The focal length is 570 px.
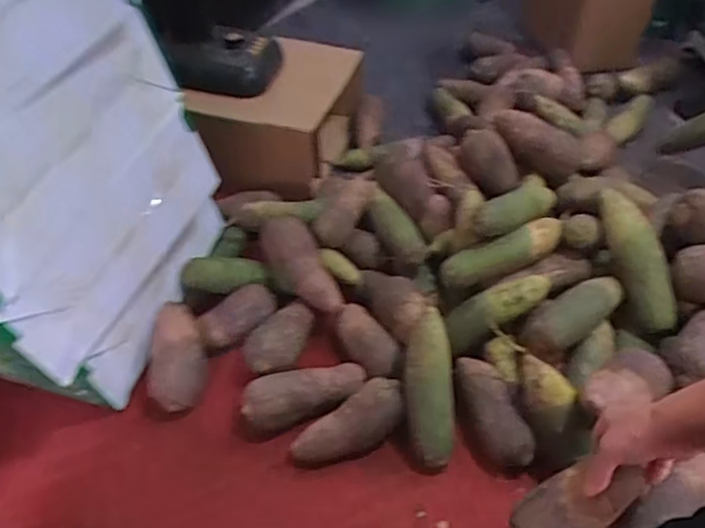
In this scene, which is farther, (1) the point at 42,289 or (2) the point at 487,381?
(2) the point at 487,381

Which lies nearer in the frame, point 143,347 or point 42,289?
point 42,289

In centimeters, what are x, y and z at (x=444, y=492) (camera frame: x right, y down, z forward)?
(11.3, 28.3, 70.6)

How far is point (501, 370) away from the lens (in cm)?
77.6

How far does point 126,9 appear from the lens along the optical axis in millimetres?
604

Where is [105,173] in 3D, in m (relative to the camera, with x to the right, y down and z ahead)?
(-0.284, -0.104, 0.656)

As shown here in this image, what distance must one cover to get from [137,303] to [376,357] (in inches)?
13.29

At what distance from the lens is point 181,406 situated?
0.776 meters

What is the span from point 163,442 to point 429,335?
0.375m

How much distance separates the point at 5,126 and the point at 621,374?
27.13 inches

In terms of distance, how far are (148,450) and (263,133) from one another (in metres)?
0.590

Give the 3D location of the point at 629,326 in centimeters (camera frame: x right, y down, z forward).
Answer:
(39.0, 8.8, 80.5)

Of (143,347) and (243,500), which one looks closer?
(243,500)

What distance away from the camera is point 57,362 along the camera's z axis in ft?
2.085

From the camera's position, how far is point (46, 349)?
619 millimetres

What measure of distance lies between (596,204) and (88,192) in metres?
0.718

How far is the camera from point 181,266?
87.2 centimetres

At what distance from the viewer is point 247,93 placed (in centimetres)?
111.8

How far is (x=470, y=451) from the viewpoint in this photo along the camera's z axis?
726 millimetres

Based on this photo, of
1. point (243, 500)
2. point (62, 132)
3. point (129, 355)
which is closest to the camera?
point (62, 132)

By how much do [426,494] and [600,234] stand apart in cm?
45.9

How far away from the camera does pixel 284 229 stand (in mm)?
907

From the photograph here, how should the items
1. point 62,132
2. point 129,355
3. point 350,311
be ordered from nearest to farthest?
point 62,132 < point 129,355 < point 350,311
